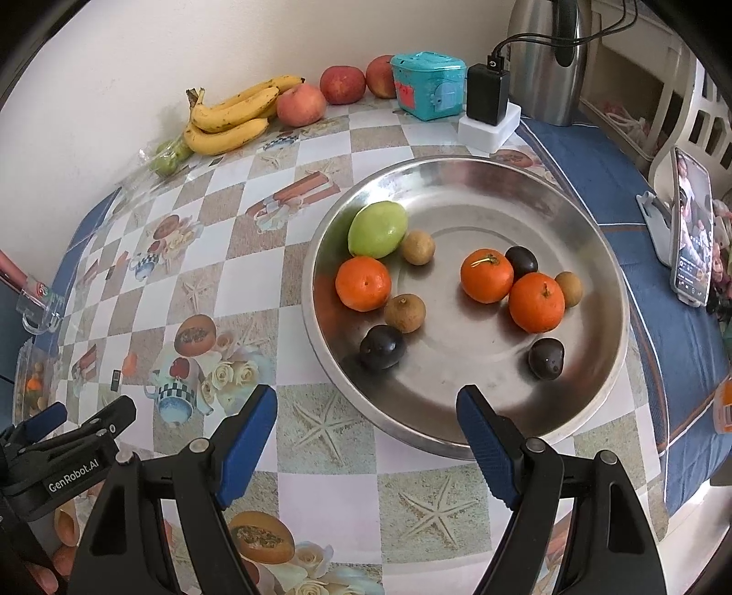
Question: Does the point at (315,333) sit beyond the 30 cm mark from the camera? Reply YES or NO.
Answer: NO.

